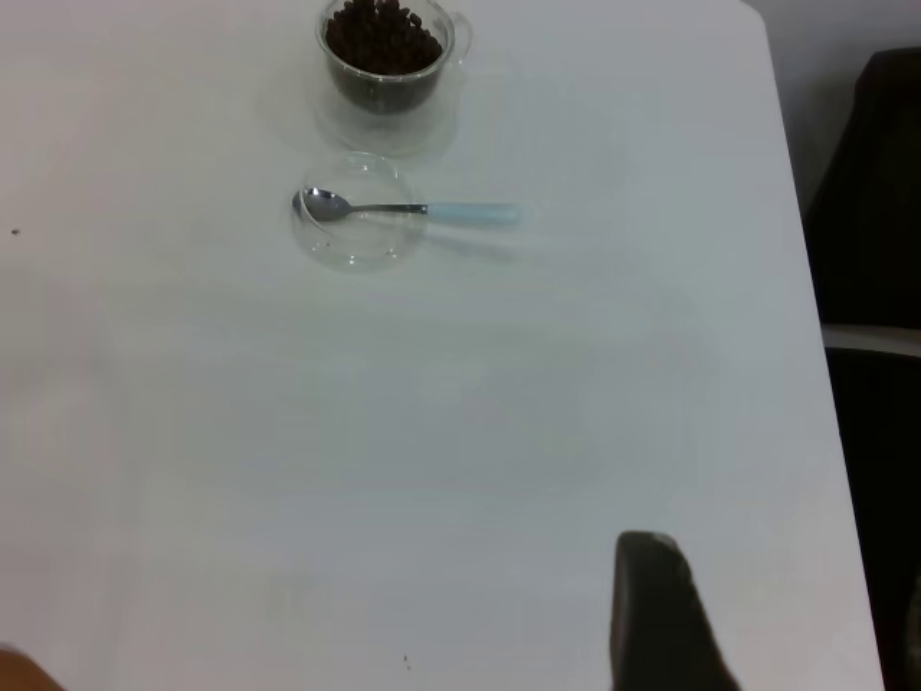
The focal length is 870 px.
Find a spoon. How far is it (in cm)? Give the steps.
Position in the image: (324, 205)
Edge pixels: (292, 202), (517, 221)
Apparent size = sqrt((517 - 292)**2 + (221 - 202)**2) = 226 px
Actual size ~ 14.8 cm
Depth = focal length * actual size / apparent size = 870 * 14.8 / 226 = 57.0 cm
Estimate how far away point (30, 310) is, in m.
0.512
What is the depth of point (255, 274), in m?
0.541
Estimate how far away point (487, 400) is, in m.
0.514
